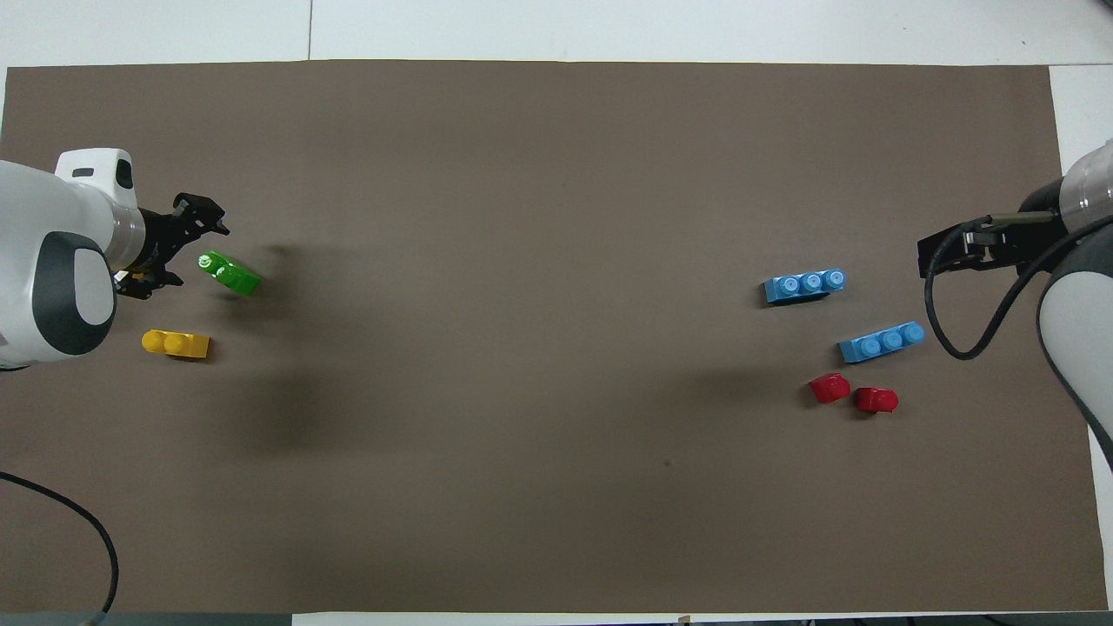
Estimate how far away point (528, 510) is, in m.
0.823
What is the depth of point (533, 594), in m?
0.813
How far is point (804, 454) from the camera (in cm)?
83.8
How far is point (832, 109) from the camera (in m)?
0.888
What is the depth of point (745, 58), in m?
0.903
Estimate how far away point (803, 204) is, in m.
0.876
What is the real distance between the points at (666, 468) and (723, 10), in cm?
69.5
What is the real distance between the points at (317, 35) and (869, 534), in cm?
107.9
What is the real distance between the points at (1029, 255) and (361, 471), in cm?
78.9
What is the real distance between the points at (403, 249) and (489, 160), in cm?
18.4
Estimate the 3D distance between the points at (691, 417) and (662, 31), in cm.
58.3
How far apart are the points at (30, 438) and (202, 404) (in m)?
0.244
